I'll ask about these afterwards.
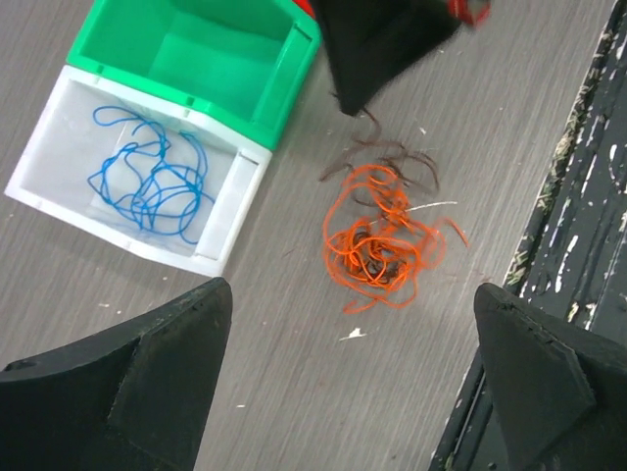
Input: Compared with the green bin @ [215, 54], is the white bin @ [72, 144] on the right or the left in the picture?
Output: Left.
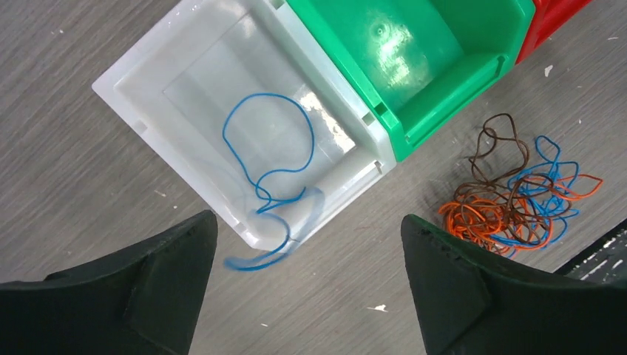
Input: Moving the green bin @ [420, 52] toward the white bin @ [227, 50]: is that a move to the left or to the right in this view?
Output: Left.
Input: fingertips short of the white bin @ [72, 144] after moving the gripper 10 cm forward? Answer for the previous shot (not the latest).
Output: Yes.
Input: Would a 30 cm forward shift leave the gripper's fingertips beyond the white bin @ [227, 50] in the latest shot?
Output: Yes.
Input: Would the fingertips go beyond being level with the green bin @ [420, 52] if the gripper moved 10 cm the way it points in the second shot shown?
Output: No.
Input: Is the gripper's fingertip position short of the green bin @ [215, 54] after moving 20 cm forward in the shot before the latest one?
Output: Yes.
